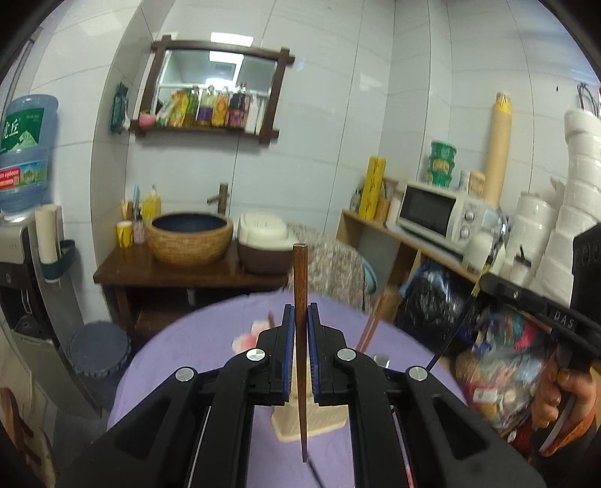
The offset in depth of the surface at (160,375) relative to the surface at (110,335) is -0.29 m.
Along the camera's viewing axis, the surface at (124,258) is 0.75 m out.
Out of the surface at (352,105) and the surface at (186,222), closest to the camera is the surface at (186,222).
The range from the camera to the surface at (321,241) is 0.99 m.
